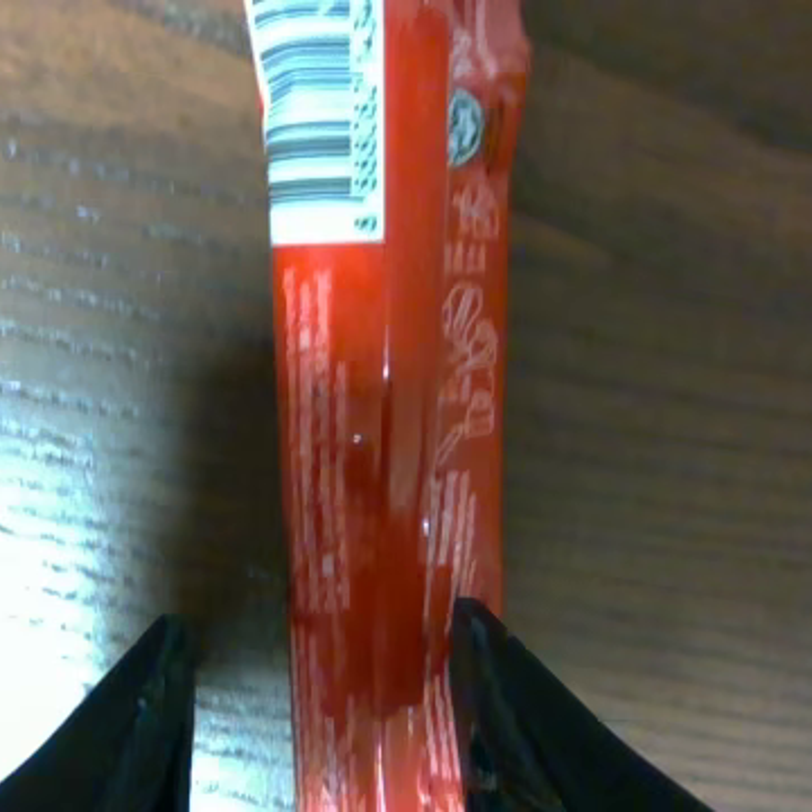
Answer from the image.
Distance from the fingertips to the barcode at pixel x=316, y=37: 75 mm.
The axial distance from the jaws to the red snack packet is 11 mm.
Looking through the wrist camera, the vertical separation between the gripper's forward line and the red snack packet is 71 mm up.
Measured sideways from the fingers, the position of the red snack packet is 9 mm to the right.
